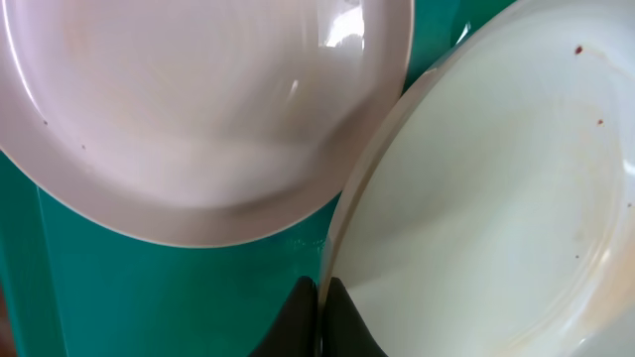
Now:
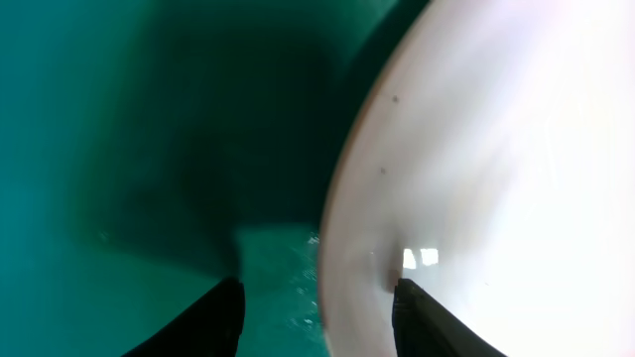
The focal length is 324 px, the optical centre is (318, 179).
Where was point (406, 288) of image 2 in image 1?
on the gripper
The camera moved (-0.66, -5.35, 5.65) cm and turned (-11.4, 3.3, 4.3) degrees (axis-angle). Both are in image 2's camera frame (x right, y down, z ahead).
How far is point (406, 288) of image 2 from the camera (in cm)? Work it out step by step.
Same point in image 1: it moves with the camera, so can't triangulate
Depth ~ 8.6 cm
